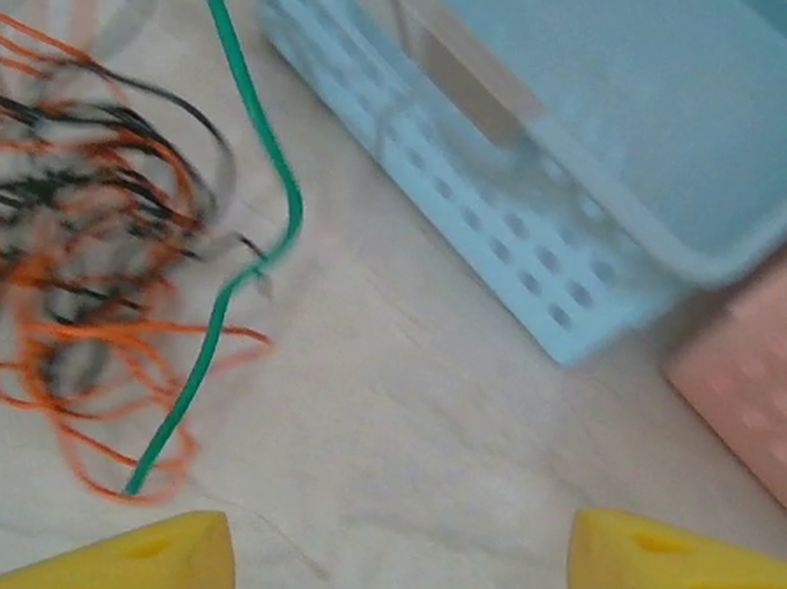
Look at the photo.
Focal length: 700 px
Operator: To grab the blue basket at x=593, y=90, do I steer left or right?
Robot: right
Operator: As viewed from the wrist camera, by how much is the blue basket at x=593, y=90 above or below the gripper's line in mm?
Robot: 12 millimeters up
Operator: How much more must the gripper move forward for its fingers to be level with the blue basket at x=593, y=90 in mm?
Robot: 262 millimeters
